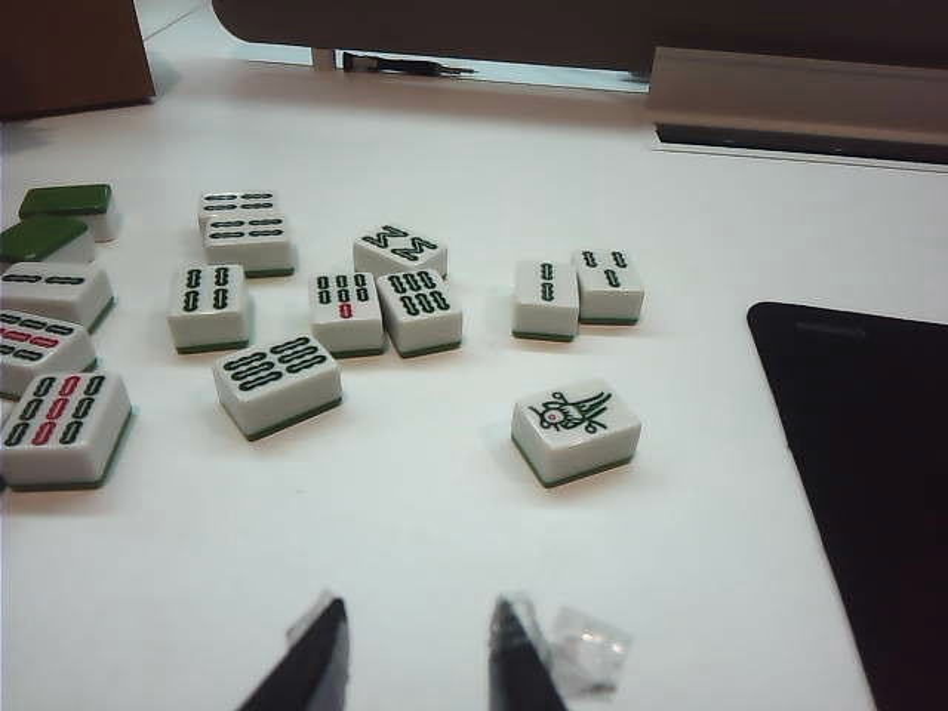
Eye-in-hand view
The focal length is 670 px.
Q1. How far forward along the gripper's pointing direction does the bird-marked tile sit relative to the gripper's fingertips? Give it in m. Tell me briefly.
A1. 0.153 m forward.

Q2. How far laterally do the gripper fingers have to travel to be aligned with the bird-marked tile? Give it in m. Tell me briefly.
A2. It's 0.044 m to the right.

